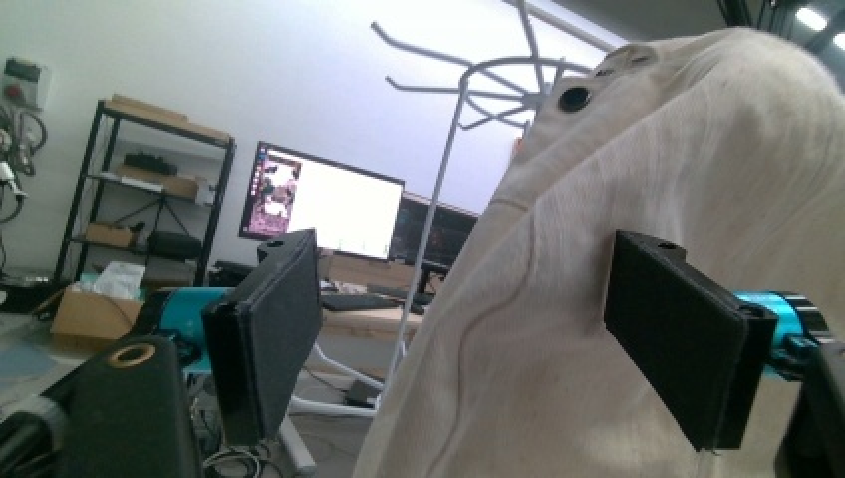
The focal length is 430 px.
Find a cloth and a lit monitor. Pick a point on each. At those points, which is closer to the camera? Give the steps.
Cloth: pixel (640, 200), depth ≈ 11.1 cm
Lit monitor: pixel (321, 206), depth ≈ 173.7 cm
Compare the depths: 11.1 < 173.7
Closer to the camera: cloth
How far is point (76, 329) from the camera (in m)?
2.033
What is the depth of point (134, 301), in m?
2.109
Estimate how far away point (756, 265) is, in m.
0.136
